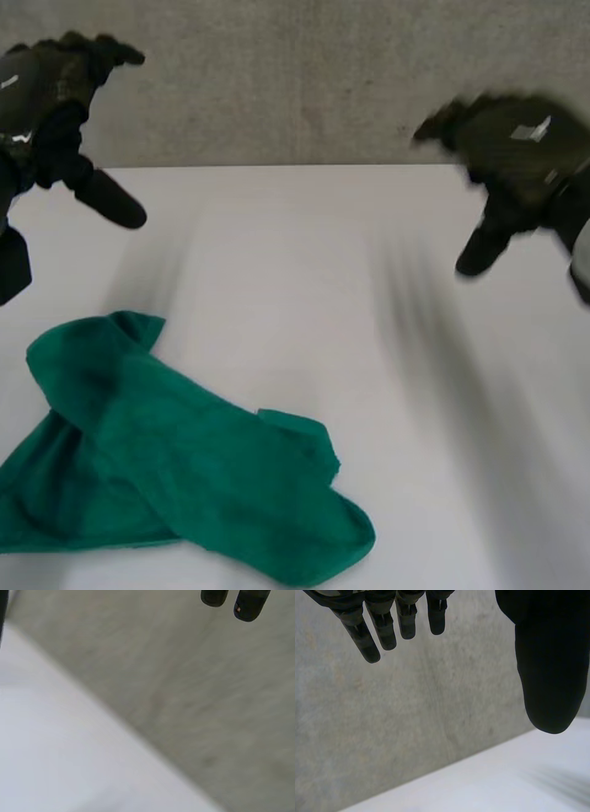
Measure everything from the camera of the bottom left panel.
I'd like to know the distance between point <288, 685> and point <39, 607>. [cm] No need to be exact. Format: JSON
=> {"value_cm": 72}
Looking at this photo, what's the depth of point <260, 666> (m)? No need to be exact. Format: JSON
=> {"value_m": 0.65}
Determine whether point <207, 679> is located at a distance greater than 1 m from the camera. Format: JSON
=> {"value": false}
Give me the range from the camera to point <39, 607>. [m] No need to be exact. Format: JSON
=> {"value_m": 0.88}
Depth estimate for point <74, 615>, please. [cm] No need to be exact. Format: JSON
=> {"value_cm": 83}
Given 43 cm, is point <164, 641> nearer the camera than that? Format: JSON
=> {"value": false}
